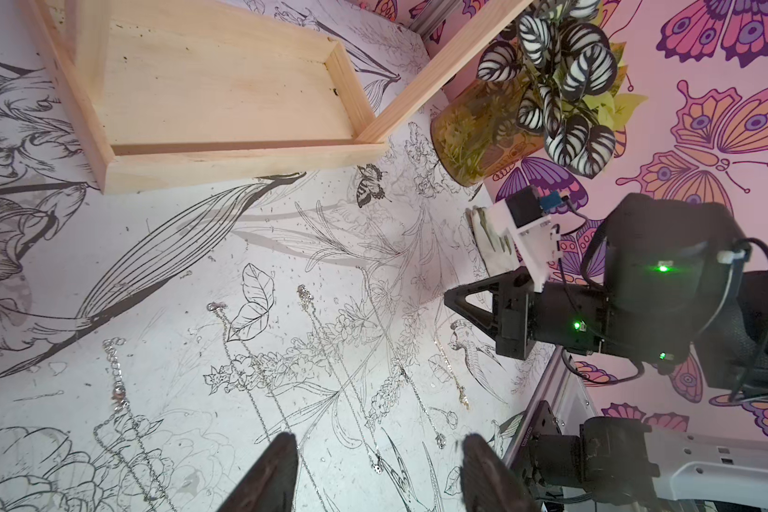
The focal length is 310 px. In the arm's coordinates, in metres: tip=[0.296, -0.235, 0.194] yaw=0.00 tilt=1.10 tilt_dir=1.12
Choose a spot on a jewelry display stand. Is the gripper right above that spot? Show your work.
Jewelry display stand: pixel (203, 91)
Spot straight below the gripper: (210, 446)
Offset right in the image: about -0.074 m
Offset up in the image: about 0.279 m
Image right, in the arm's axes = (cos(yaw), sin(yaw)) = (cos(0.00), sin(0.00)) = (1.000, 0.000)
Image up, in the arm's axes = (-sin(yaw), cos(yaw)) = (0.000, 1.000)
Move = offset right * image right + offset up * image up = -0.074 * (1.000, 0.000) + 0.279 * (0.000, 1.000) = (-0.074, 0.279) m
New position = tip + move = (0.296, -0.235) + (-0.074, 0.279) = (0.222, 0.044) m
Distance to move = sqrt((-0.074)^2 + 0.279^2) = 0.289 m
Lined up (within 0.02 m)? 0.289 >= 0.02, so no
